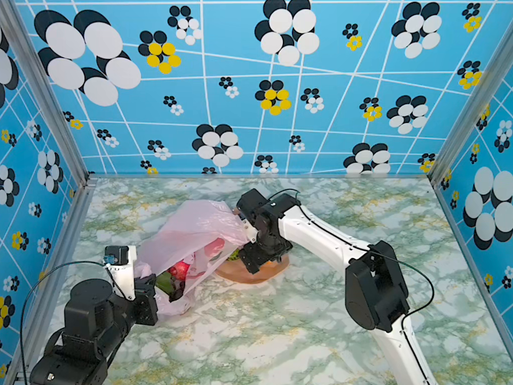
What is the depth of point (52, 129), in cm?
108.1
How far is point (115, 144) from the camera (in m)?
1.18
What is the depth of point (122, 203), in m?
1.16
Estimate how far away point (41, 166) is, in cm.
103.2
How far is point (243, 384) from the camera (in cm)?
82.7
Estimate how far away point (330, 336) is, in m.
0.89
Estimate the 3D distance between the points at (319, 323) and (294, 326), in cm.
6.4
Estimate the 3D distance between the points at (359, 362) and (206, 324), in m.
0.37
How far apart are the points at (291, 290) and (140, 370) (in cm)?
41.8
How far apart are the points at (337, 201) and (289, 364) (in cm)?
53.1
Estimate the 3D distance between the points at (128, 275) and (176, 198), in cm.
57.9
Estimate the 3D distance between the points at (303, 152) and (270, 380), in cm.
69.9
